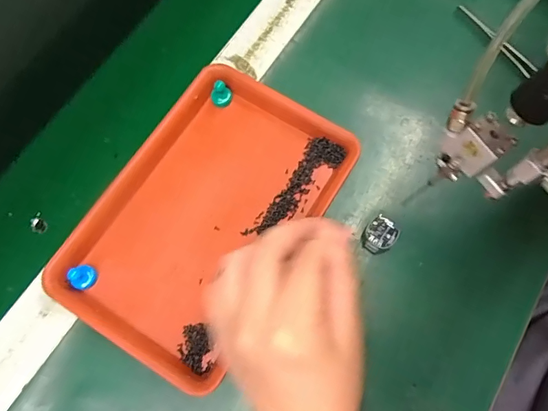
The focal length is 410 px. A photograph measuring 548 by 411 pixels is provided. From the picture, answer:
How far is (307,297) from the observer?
0.23m

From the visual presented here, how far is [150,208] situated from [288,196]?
114 mm

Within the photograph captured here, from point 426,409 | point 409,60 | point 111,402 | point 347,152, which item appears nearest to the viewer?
point 111,402

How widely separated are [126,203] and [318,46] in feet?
0.77

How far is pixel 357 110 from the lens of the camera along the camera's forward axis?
39.0 cm

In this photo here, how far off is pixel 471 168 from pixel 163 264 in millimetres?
233

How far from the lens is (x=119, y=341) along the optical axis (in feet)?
0.97

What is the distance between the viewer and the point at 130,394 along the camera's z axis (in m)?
0.30

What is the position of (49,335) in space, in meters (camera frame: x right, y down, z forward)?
(-0.172, 0.100, 0.318)

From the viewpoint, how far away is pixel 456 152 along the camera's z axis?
0.24 metres

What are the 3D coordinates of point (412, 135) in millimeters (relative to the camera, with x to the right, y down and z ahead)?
(125, -63, 371)

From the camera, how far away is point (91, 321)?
0.30 metres

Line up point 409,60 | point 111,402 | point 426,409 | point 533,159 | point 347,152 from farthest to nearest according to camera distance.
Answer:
point 426,409, point 409,60, point 347,152, point 111,402, point 533,159

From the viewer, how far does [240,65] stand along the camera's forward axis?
0.39 meters

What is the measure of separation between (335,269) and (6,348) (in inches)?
10.15

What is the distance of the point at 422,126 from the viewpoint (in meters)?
0.37

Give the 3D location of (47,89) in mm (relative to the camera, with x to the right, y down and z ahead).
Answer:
(-321, -165, 586)

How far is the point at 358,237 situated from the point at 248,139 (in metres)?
0.13

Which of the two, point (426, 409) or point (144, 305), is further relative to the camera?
point (426, 409)

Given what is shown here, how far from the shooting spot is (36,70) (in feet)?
1.87

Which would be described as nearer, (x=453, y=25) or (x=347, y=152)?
(x=347, y=152)

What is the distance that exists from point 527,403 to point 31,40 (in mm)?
691

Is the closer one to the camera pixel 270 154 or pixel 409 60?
pixel 270 154
